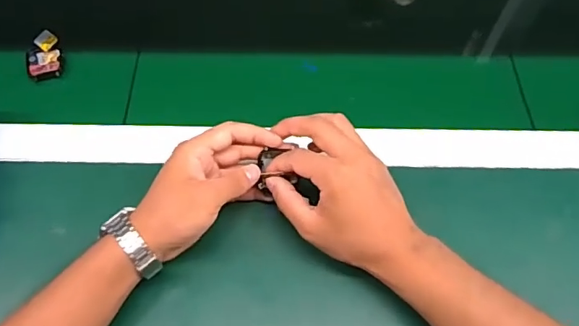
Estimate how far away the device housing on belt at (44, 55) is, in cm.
53.3
